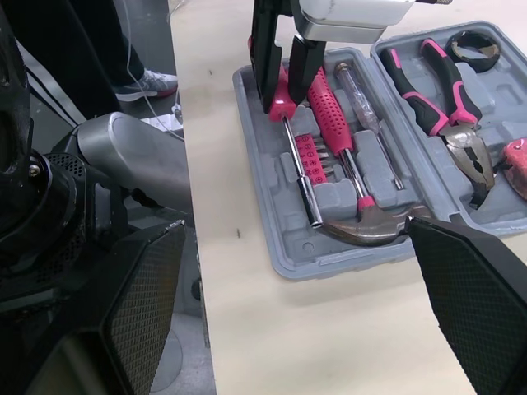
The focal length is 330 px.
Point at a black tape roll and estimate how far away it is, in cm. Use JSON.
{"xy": [486, 44], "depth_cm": 29.8}
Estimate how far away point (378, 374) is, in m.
0.19
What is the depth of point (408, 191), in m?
0.23
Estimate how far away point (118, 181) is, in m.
0.39
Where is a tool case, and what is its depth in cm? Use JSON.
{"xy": [305, 254], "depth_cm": 22.1}
